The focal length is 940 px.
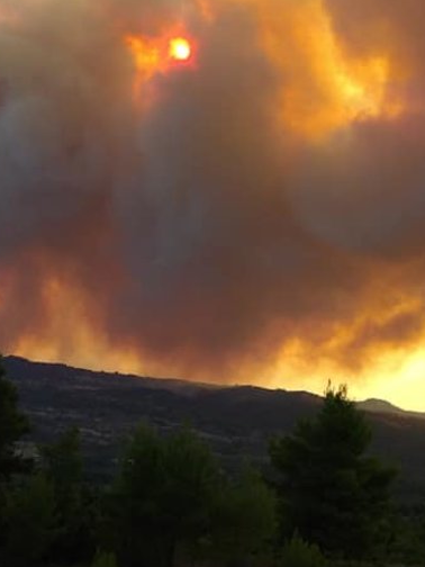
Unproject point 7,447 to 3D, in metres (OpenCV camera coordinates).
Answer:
(-7.43, 5.91, 34.52)

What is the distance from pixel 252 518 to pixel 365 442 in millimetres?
9805

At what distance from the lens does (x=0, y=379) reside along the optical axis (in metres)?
34.6

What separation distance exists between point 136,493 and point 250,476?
13.7 ft

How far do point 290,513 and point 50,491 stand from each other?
39.6ft

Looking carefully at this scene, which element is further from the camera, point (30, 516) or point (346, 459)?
point (346, 459)

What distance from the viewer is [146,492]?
1278 inches

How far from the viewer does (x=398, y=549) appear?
44.2 m

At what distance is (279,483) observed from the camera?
42.1 metres

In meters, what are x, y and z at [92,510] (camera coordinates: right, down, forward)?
(-4.38, 8.29, 35.07)

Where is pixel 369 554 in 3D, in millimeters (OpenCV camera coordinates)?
(6540, 11243, 39870)

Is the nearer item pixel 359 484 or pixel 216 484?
pixel 216 484

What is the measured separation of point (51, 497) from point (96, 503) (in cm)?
379

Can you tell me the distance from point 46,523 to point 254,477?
24.3ft

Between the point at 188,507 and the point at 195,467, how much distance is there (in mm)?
1336

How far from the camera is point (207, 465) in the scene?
32.8m

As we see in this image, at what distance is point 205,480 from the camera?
32310 millimetres

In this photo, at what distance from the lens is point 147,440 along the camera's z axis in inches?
1320

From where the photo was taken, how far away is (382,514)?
40.7 m

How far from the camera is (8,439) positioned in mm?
33958
